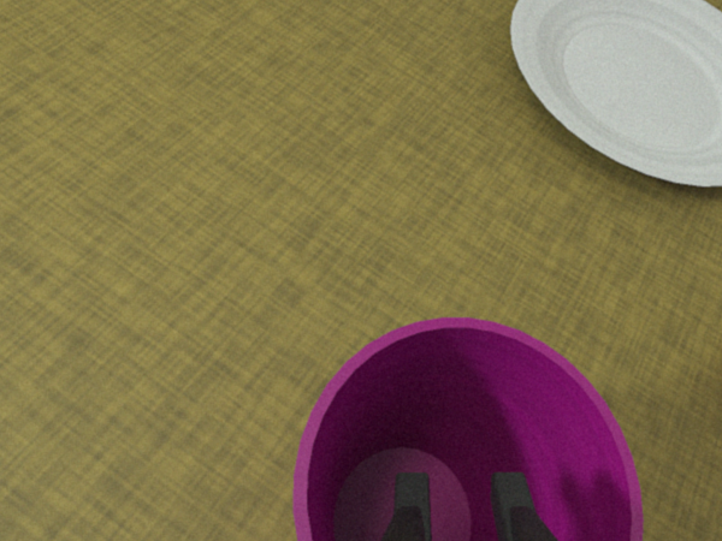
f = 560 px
The camera depth at the spot at (283, 51) is 0.330 meters.
The distance from the cup located at (462, 434) to the plate located at (654, 79) is 0.288 meters.
Straight-line distance, the spot at (372, 7) to the spot at (410, 36): 0.033 meters.
Weighing the plate located at (654, 79) against the cup located at (462, 434) for camera distance, the nearer is the cup.
Comparing the spot at (484, 467) with the spot at (410, 36), the nearer to the camera is the spot at (484, 467).
Between the spot at (545, 334) and the spot at (84, 77), the distance is 0.266 meters.
The distance from the camera to the spot at (52, 511) is 0.208 meters.
